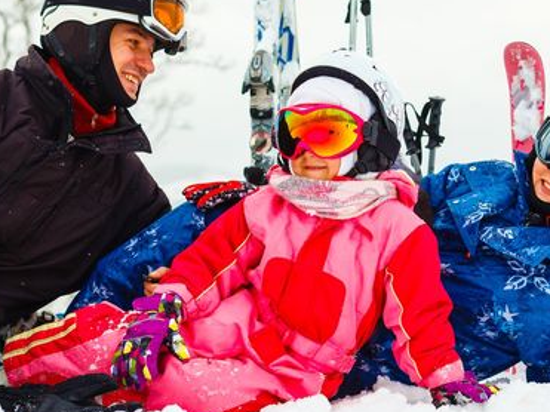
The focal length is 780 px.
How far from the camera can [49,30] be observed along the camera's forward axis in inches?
103

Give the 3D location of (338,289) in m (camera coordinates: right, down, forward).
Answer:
(0.18, 0.24, 2.23)

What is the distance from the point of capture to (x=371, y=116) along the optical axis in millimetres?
2413

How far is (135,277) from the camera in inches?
103

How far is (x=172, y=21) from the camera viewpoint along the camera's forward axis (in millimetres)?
2634

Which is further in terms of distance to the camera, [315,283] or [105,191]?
[105,191]

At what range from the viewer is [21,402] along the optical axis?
201cm

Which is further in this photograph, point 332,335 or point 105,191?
point 105,191

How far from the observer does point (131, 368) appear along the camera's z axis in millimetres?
2019

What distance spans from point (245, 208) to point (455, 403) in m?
0.84

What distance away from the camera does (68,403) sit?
1.95 metres

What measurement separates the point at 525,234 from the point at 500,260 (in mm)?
129

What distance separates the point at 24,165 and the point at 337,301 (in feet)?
3.48

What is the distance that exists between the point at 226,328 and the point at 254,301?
144 mm

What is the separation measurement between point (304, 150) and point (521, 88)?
2076mm

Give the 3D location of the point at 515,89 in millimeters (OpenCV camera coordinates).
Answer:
(1216, -591, 4022)

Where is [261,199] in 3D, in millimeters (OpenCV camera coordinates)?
(-42, -21, 2404)

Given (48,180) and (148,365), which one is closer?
(148,365)

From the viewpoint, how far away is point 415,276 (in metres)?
2.19

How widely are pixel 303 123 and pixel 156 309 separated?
2.31 ft

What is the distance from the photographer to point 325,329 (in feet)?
7.28
